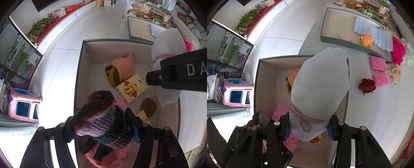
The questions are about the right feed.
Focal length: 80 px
Prompt: Estimate the camera's range to the point at 267,74. In centimetres, please.
Response: 19.8 centimeters

Prompt: Find the depth of the shallow tray at 336,39. In centimetres, please.
Response: 18.5 centimeters

Prompt: How far does the camera sit from the orange flower at 367,40? In centimetres, please.
Response: 17.0 centimeters

Prompt: Camera-to-point at 299,56 range? In centimetres, please.
Response: 15.5 centimeters

Prompt: What depth would a depth sensor at the camera report for the point at 265,30? In centimetres, please.
Response: 95.8 centimeters

Prompt: how far the orange flower at 367,40 from the shallow tray at 336,39
In centimetres, please.
Response: 11.3 centimeters

